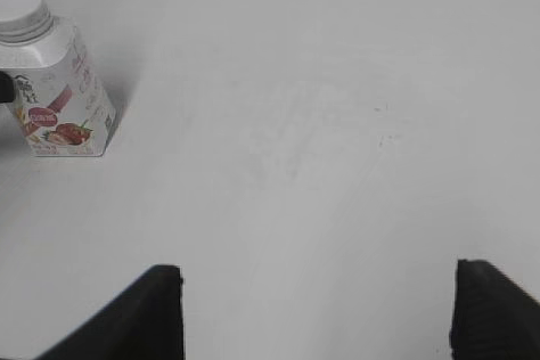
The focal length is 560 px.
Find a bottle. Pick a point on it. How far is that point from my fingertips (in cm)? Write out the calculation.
Where the fingertips would meet: pixel (319, 305), depth ≈ 12.1 cm
Bottle: pixel (55, 89), depth ≈ 39.0 cm
Ahead = object depth - fingertip depth = 39.0 - 12.1 = 26.9 cm
Right of the fingertips ≈ -18.5 cm
Down from the fingertips ≈ -9.4 cm
Straight-line distance = sqrt(ahead^2 + right^2 + down^2) = sqrt(26.9^2 + (-18.5)^2 + (-9.4)^2) = 34.0 cm
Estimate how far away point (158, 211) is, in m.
0.411
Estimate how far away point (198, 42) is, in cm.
52.3
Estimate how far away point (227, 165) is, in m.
0.435
